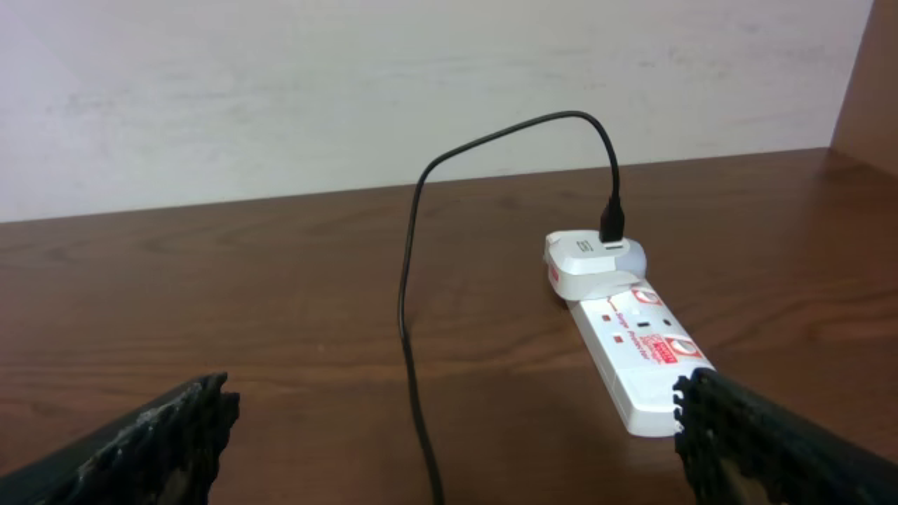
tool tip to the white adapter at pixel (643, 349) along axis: 16.5cm.
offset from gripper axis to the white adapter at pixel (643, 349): 12.5cm to the right, 10.6cm down.
